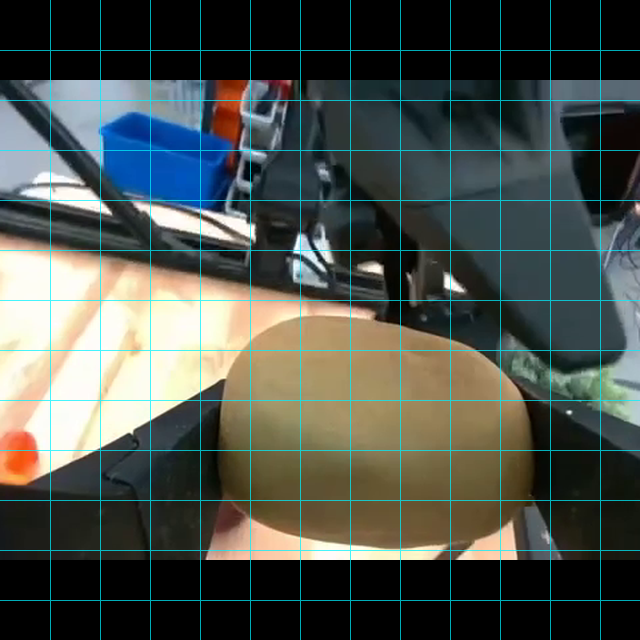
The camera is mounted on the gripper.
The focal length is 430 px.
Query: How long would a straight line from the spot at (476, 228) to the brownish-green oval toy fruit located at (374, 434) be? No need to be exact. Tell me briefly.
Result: About 4 cm.
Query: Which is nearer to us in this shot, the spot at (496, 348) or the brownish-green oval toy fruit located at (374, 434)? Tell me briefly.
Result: The brownish-green oval toy fruit located at (374, 434), I think.
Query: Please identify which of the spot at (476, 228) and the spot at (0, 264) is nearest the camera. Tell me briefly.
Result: The spot at (476, 228) is closer to the camera.
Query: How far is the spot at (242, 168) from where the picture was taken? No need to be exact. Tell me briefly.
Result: About 220 cm from the camera.
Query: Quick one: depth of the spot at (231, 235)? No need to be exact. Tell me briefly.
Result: About 63 cm from the camera.
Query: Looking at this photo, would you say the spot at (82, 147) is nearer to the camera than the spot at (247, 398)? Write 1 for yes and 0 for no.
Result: 0
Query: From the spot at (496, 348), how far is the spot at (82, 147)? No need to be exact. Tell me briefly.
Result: roughly 49 cm
